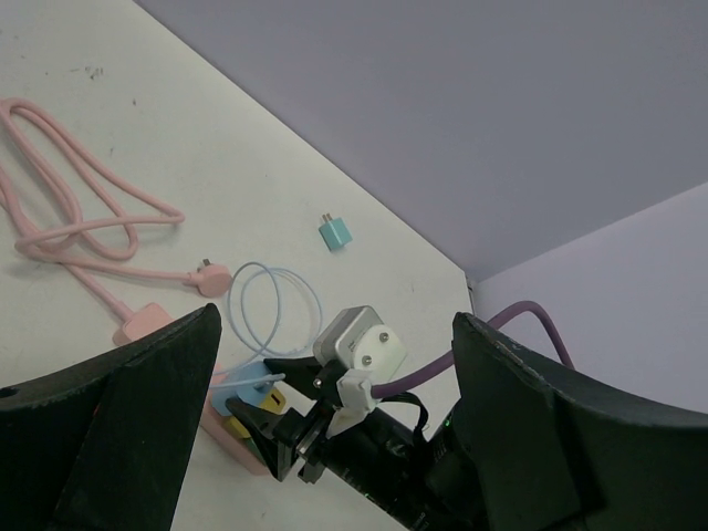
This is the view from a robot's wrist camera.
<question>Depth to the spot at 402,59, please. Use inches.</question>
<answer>About 25.4 in</answer>
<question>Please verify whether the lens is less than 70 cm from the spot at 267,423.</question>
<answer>Yep</answer>
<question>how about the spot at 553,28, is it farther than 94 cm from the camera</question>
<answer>Nope</answer>
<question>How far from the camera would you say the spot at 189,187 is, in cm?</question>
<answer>About 52.4 cm</answer>
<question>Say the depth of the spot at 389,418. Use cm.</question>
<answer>About 31.5 cm</answer>
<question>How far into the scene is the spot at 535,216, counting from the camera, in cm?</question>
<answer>About 92.3 cm</answer>
